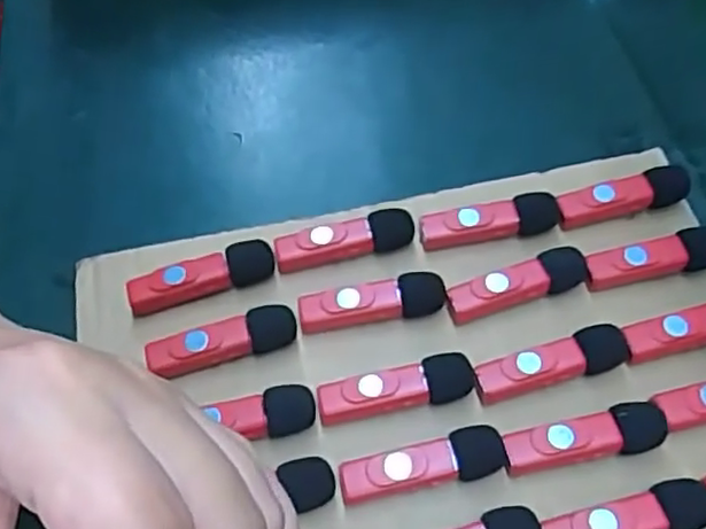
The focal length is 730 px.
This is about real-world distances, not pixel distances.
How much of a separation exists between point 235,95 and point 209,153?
1.77 inches

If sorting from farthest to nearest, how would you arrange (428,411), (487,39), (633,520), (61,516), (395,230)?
(487,39) > (395,230) > (428,411) > (633,520) > (61,516)

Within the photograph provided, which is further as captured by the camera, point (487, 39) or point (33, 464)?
point (487, 39)

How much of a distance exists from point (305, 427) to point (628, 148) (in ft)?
0.729

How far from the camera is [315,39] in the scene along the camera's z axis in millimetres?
444

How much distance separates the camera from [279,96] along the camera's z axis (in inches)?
16.39

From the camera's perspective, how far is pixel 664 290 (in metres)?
0.335

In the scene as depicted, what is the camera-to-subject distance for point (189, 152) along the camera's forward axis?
0.388 metres

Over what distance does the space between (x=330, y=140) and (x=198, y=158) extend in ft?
0.233

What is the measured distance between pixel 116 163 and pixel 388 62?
0.541ft

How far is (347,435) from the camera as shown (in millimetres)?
304

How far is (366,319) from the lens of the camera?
0.323 meters

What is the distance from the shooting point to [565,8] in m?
0.441

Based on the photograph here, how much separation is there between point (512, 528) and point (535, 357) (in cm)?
6.9

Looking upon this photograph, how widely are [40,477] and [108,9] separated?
1.274 ft

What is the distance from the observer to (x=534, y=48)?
0.422m

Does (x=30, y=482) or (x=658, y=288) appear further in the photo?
(x=658, y=288)

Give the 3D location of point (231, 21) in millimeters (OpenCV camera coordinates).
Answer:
(-75, -151, 451)

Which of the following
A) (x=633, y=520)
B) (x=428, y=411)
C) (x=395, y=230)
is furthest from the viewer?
(x=395, y=230)

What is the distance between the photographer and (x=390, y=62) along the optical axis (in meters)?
0.426

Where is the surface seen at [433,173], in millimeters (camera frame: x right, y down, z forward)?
(41, -47, 374)

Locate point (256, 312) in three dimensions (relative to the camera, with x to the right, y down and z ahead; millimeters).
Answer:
(-42, 21, 318)

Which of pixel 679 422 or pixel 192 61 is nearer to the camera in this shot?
pixel 679 422
